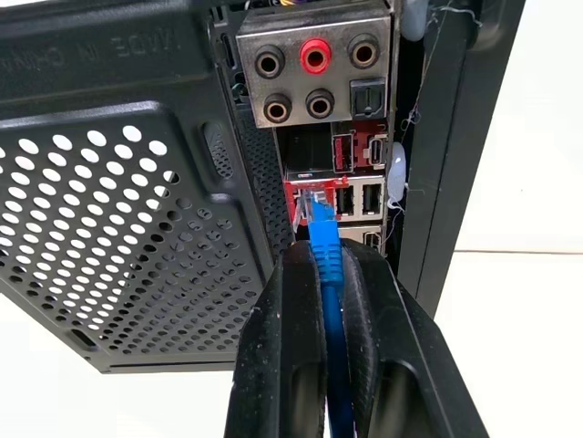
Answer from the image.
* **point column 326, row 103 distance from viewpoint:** 0.10 metres.
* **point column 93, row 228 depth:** 0.12 metres.
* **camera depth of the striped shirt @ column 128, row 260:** Striped shirt not visible.
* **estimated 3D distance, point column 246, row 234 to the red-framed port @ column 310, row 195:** 0.03 metres.
